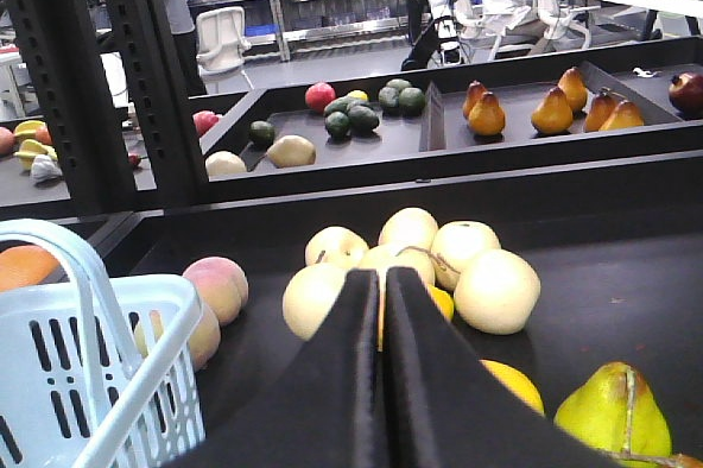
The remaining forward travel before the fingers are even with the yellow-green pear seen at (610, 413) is 0.197 metres.
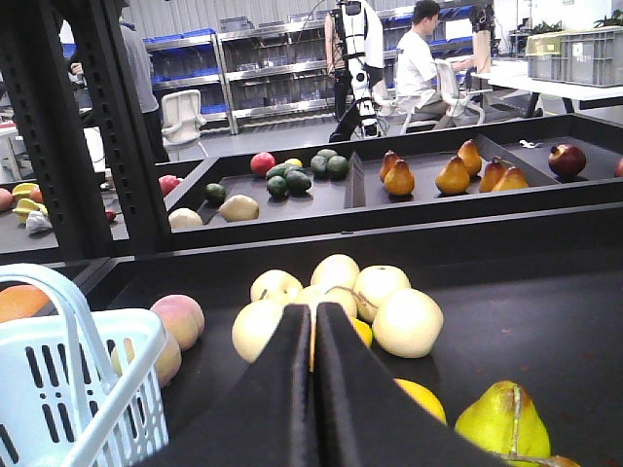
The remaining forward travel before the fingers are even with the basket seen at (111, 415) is 0.162 metres.
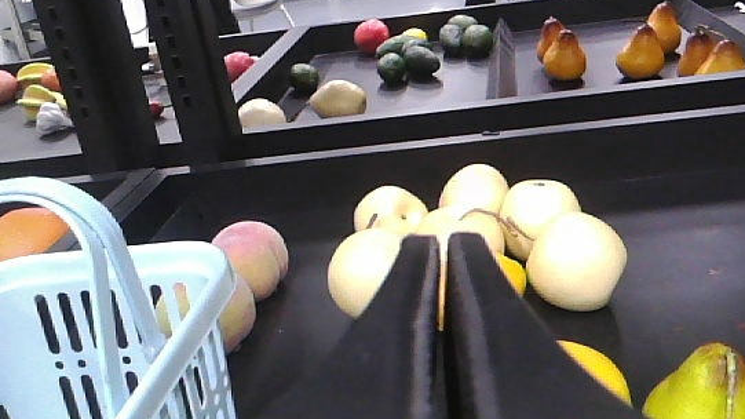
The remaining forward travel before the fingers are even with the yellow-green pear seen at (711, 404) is 0.196 metres.
